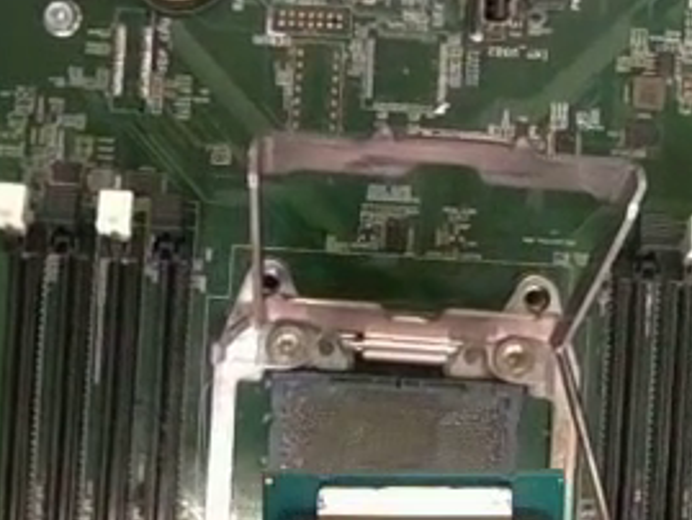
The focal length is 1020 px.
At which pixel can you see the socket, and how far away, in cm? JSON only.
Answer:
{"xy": [389, 418], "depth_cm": 21.2}

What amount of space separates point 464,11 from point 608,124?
3.9 centimetres

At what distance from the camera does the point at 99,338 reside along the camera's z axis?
21.3 centimetres

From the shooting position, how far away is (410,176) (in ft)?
0.71

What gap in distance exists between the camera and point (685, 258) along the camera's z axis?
20.6 cm

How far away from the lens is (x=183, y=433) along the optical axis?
0.21 m

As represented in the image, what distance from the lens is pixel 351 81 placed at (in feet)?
0.71

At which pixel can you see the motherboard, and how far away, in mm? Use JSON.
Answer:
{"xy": [384, 75], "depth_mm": 216}

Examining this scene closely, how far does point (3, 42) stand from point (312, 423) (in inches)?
4.07

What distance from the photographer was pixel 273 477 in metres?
0.15

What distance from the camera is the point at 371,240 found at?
21.6 centimetres

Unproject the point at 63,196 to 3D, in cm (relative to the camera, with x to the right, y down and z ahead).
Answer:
(-5.5, -1.2, 19.8)

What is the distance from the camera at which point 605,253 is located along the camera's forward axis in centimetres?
21.4

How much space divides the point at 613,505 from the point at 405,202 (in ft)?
0.26

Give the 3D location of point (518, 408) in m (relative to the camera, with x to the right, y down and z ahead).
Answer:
(0.036, 0.031, 0.214)
